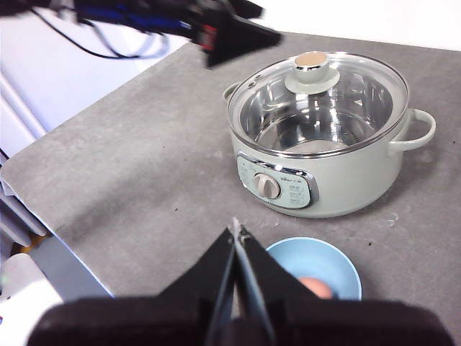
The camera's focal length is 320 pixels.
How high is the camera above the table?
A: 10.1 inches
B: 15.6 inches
B
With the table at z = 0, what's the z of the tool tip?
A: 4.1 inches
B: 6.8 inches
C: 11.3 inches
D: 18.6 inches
C
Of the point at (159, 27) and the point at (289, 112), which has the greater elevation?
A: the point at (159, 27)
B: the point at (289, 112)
A
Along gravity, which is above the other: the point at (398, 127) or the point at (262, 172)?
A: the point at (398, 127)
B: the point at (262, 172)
A
